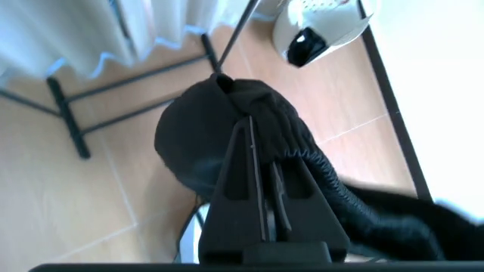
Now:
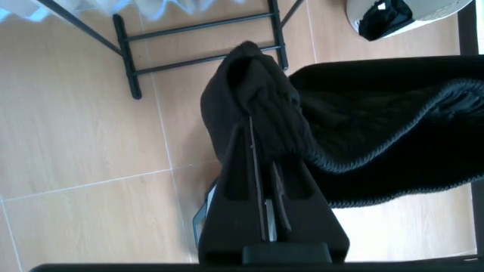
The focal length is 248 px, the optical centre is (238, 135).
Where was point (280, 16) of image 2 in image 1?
[217, 56]
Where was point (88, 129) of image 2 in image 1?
[32, 203]
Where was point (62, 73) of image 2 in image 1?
out of view
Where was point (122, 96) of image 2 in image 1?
[67, 159]
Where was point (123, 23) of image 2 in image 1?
[60, 85]
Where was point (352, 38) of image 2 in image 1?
[284, 67]
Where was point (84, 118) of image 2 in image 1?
[25, 191]
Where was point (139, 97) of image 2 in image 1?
[88, 156]
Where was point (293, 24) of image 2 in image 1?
[230, 61]
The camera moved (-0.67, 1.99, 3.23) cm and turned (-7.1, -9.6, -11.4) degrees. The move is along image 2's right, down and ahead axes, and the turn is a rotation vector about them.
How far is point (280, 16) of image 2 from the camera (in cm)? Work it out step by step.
Match in image 1: (217, 56)
Lens distortion: small
Corrected for the turn = (217, 56) rotated by (7.1, 9.6, 11.4) degrees = (279, 22)
Disparity in y = 22 - 16 = 6 px, too small to triangulate
Depth by eye: about 126.7 cm
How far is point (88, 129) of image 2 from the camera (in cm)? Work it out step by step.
Match in image 1: (32, 203)
Lens distortion: small
Corrected for the turn = (32, 203) rotated by (7.1, 9.6, 11.4) degrees = (91, 133)
Disparity in y = 133 - 129 = 4 px, too small to triangulate
Depth by eye: about 121.4 cm
